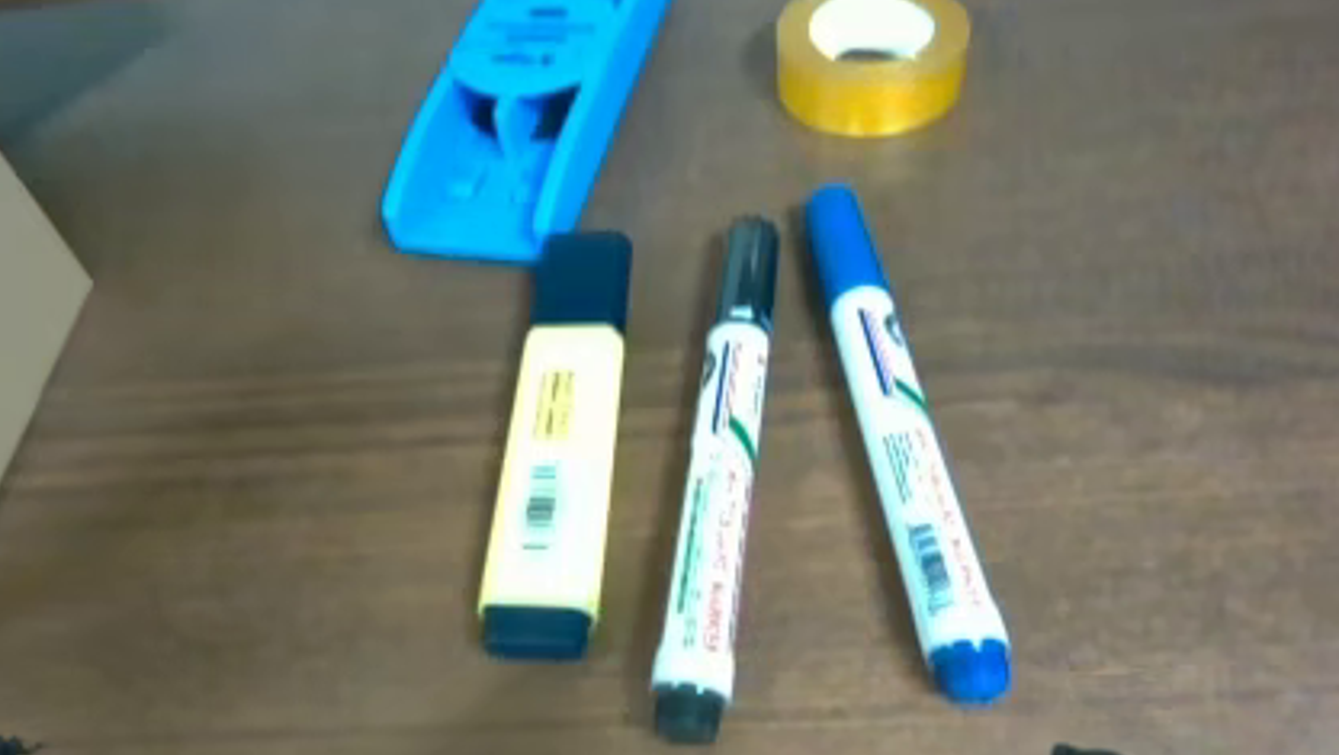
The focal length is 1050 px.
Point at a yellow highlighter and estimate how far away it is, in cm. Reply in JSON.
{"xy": [544, 554], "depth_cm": 22.2}
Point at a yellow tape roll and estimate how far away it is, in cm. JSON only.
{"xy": [871, 33], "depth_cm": 31.9}
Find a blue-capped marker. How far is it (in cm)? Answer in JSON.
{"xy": [958, 624], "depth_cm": 20.2}
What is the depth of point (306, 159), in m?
0.35
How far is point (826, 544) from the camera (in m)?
0.23
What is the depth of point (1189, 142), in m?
0.29
